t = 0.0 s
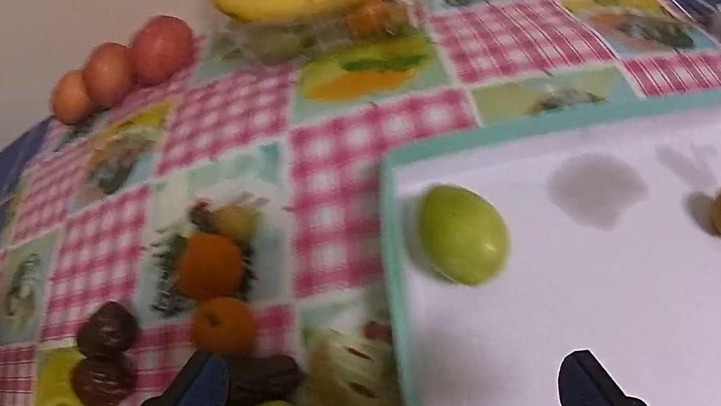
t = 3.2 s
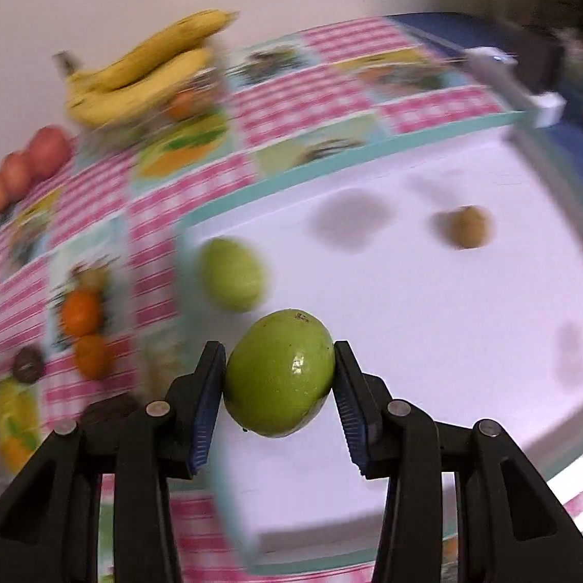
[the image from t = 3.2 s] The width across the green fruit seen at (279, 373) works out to four centimetres.
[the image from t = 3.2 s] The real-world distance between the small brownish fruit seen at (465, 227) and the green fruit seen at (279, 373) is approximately fifteen centimetres.
